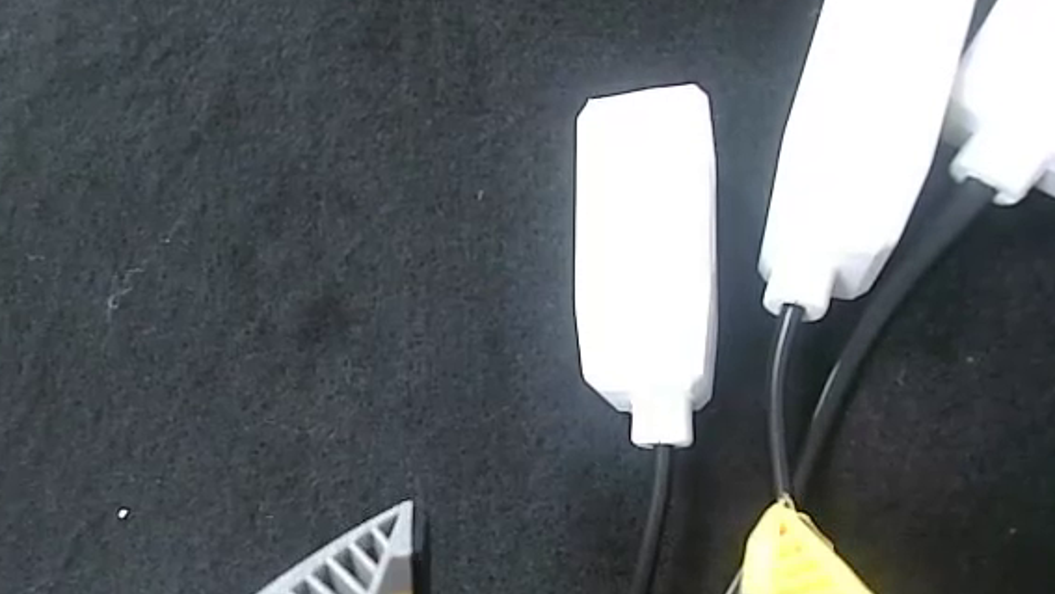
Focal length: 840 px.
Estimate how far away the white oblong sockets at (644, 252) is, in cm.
13.6
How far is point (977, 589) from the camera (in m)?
0.133
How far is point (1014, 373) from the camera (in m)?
0.139
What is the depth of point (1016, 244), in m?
0.143
